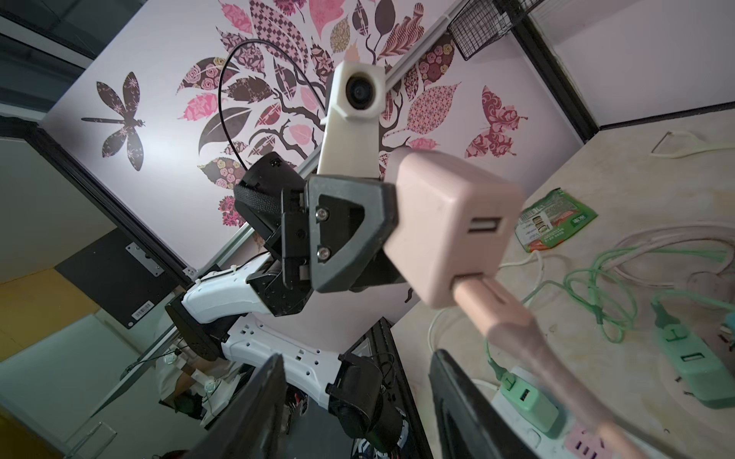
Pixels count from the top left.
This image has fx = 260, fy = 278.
### Tell me which of the point at (569, 291) and the point at (171, 78) is more distant from the lens.
1) the point at (171, 78)
2) the point at (569, 291)
1)

### So how far away from us is the point at (283, 68) in this picture?
1) 631 millimeters
2) 1146 millimeters
1)

### Is the distance from the camera to the point at (97, 147) smaller than the distance from the camera to the point at (610, 43)?
1) No
2) Yes
1)

### is the point at (235, 439) nearer to camera compared to the point at (536, 271)
1) No
2) Yes
2)

### The point at (97, 147) and the point at (536, 271): distance?
1) 460 millimeters
2) 210 millimeters
3) 1006 millimeters
3)

### Checking: how far is the point at (283, 68) from the point at (235, 439)?
1) 1346 millimeters
2) 2556 millimeters
3) 4855 millimeters
4) 709 millimeters
4)

### Estimate how far the point at (610, 43) lies from the point at (569, 291) in the physical scene.
1) 1007 millimeters
2) 129 millimeters
3) 256 millimeters
4) 508 millimeters
4)

